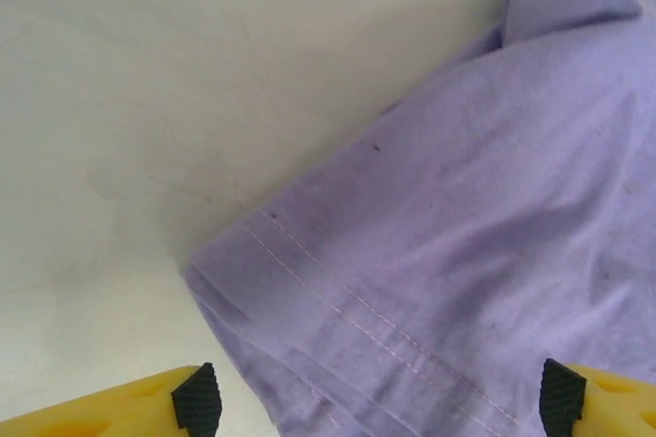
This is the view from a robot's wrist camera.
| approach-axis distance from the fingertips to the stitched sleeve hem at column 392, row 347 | 49 millimetres. |
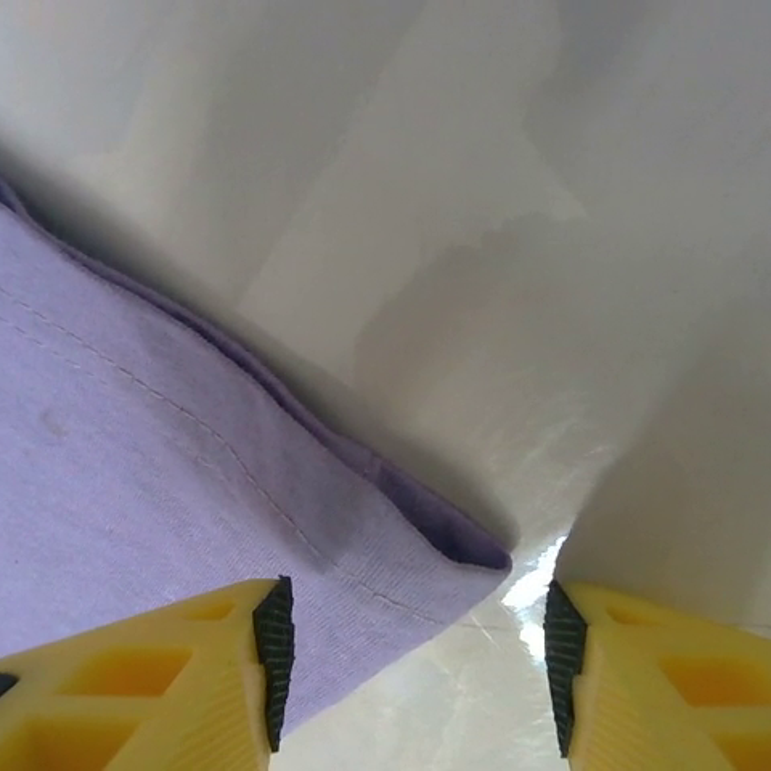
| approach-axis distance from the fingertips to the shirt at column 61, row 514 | 29 millimetres. |
